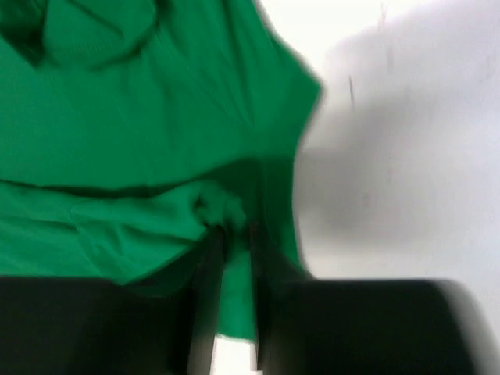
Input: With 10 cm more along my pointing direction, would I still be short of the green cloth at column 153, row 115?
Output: No
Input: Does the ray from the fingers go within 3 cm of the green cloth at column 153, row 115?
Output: No
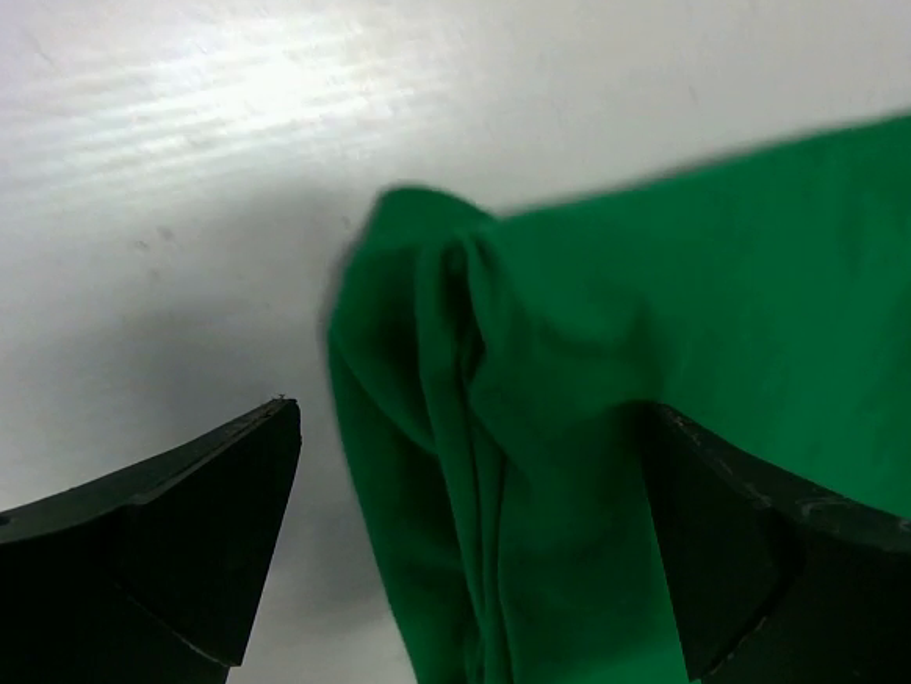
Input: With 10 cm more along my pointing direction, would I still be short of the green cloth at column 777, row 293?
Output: No
